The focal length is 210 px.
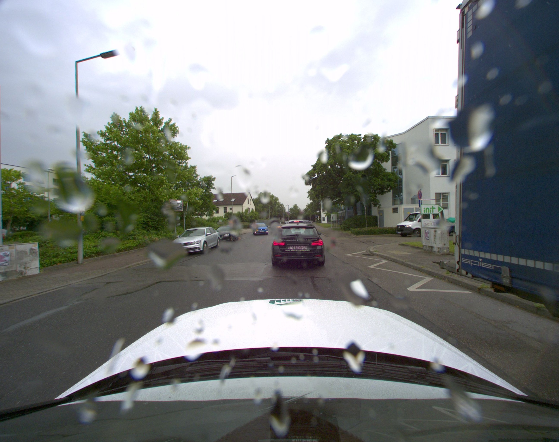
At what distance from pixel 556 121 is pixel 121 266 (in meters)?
11.2

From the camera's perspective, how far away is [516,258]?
1668 millimetres

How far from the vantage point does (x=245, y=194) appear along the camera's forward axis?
62.2 meters

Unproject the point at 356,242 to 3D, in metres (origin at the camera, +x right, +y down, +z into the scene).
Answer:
(5.02, 1.57, 14.47)

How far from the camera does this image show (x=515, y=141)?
1684 millimetres

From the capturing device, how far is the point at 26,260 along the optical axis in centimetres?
673

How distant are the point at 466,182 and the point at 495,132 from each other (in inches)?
19.0

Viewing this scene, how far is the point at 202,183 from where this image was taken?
26.9 meters

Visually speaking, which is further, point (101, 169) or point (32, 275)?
point (101, 169)

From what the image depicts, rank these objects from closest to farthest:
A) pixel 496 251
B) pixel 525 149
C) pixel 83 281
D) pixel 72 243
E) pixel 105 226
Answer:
pixel 525 149
pixel 496 251
pixel 83 281
pixel 72 243
pixel 105 226

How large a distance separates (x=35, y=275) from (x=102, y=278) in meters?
2.48

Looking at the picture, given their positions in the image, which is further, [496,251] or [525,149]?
[496,251]

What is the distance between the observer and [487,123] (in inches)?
75.2

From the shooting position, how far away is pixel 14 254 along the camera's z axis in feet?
21.1

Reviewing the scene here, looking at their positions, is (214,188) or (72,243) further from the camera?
(214,188)

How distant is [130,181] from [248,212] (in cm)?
3651

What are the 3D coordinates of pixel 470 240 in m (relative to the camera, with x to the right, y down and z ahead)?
(1.86, 0.21, 2.08)

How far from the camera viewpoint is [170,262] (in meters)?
9.11

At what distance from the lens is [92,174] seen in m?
16.5

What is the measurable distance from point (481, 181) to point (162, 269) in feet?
27.8

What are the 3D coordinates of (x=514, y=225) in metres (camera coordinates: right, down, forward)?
(1.87, 0.05, 1.69)

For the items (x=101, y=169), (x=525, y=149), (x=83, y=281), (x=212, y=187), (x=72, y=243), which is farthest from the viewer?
(x=212, y=187)

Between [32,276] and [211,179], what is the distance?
21.6 metres
